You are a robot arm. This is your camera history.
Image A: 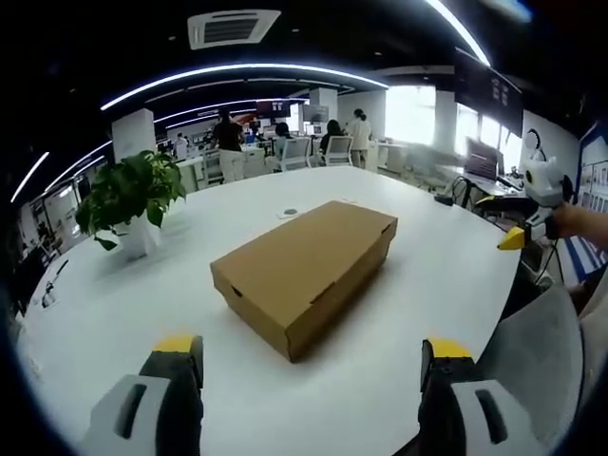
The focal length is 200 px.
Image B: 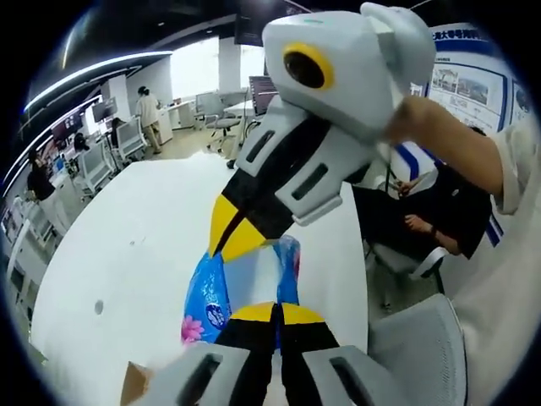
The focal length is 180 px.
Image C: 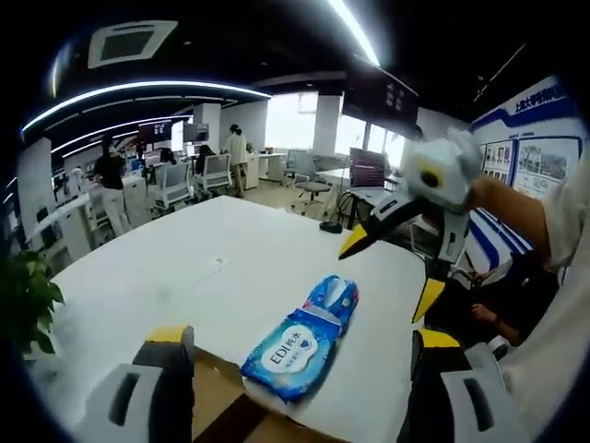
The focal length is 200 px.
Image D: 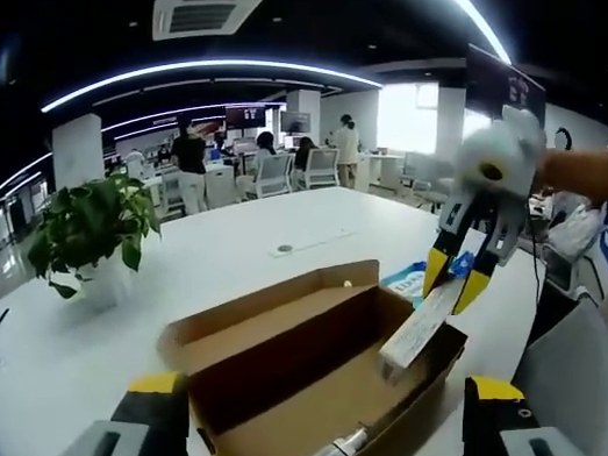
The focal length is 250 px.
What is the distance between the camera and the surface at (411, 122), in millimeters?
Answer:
4369 millimeters
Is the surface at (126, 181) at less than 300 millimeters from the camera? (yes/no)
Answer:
No
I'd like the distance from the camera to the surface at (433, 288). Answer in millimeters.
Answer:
207 millimeters
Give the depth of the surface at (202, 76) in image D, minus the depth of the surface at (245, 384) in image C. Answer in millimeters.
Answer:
3619 millimeters
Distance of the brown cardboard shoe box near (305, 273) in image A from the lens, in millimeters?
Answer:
242 millimeters
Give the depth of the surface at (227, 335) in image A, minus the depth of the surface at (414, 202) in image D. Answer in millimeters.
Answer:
-3598 millimeters
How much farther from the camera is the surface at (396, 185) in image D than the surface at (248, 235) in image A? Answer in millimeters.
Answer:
3963 millimeters
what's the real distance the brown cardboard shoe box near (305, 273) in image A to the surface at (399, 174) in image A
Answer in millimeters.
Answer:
4642 millimeters
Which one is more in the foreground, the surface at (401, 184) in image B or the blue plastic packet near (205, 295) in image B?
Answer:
The blue plastic packet near (205, 295) in image B
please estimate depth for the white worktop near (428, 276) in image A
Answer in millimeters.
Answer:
359 millimeters
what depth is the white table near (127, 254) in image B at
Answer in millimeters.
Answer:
348 millimeters
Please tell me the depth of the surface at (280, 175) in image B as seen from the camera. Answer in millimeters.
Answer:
112 millimeters
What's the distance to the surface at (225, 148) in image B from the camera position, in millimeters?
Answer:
2559 millimeters
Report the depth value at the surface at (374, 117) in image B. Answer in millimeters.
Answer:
62 millimeters
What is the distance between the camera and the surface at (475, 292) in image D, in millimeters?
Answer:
176 millimeters
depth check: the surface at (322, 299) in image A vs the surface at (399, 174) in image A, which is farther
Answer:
The surface at (399, 174) in image A
